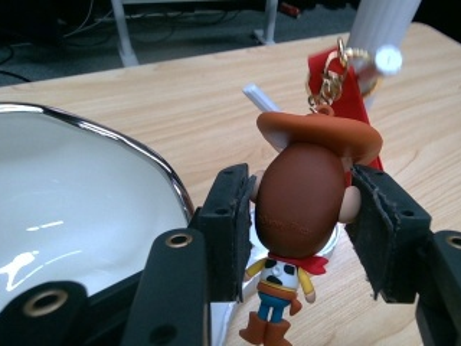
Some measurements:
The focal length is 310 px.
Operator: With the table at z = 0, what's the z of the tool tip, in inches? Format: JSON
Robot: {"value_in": 4}
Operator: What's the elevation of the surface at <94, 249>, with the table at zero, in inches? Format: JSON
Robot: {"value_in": 1}
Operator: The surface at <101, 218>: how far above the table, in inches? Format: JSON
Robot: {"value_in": 2}
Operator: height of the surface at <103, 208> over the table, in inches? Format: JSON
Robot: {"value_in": 2}
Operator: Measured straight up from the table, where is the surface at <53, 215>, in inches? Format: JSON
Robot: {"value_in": 2}
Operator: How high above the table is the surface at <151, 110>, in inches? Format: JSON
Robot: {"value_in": 0}
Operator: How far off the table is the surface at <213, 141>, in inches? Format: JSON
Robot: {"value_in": 0}
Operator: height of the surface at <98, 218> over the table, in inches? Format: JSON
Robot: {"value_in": 2}
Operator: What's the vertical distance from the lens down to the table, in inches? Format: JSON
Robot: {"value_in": 8}
